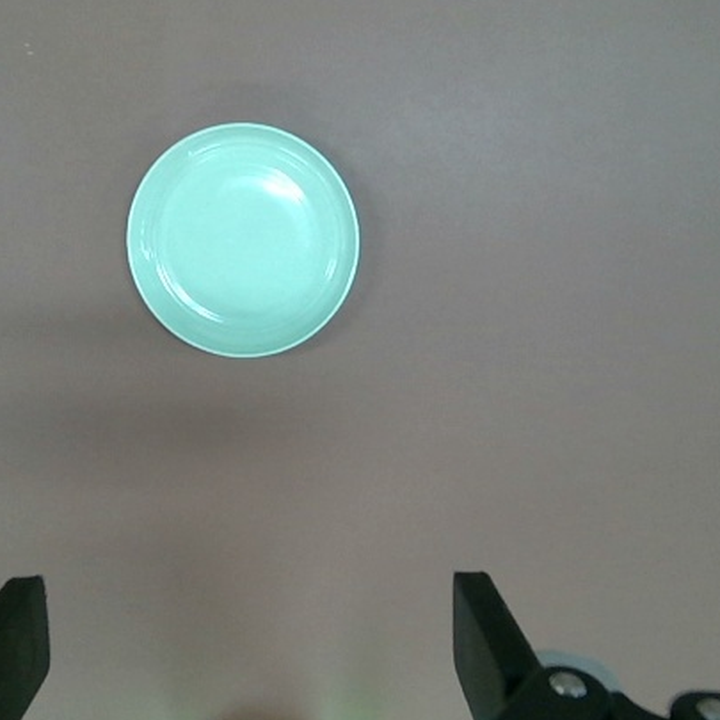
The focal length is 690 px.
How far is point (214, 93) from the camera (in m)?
0.59
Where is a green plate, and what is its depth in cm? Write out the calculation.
Position in the image: (242, 239)
Endpoints: (243, 125), (243, 356)
Size in pixels = 356 − 125 = 231 px
Actual size ≈ 19.6 cm
Distance from the camera = focal length × actual size ÷ size in pixels = 690 × 19.6 ÷ 231 = 58.5 cm
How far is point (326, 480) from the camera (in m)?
0.65
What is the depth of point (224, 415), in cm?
63.9
